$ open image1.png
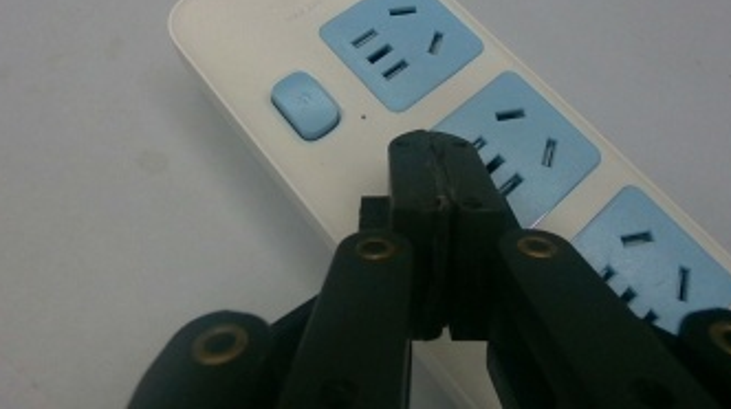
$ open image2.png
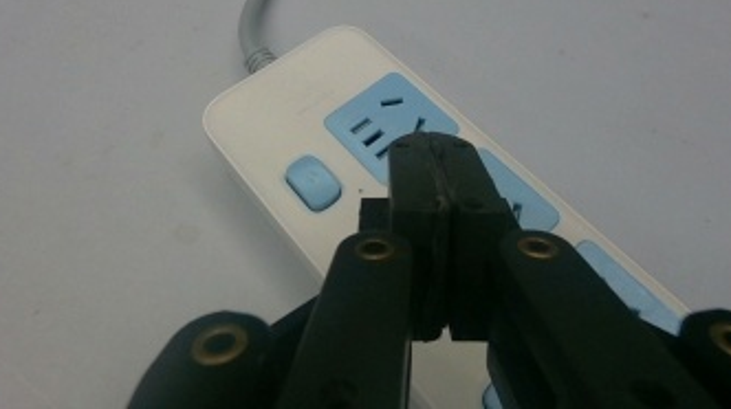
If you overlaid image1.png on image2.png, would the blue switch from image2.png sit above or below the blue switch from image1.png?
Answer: Below.
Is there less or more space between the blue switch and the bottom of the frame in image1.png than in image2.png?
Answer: More.
